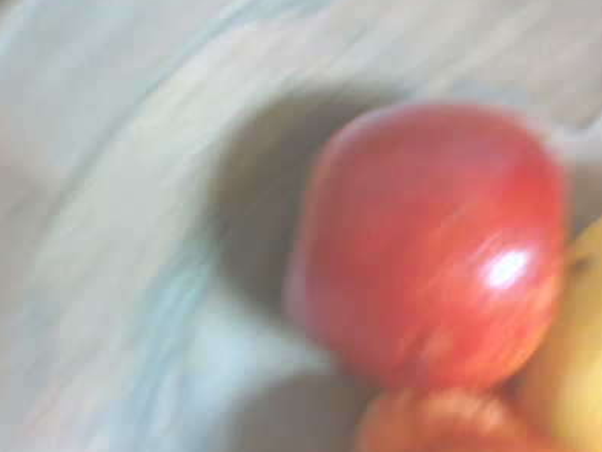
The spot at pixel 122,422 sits 270mm from the camera.
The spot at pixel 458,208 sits 228mm from the camera.
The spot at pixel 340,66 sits 276mm from the camera.
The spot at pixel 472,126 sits 241mm from the camera.
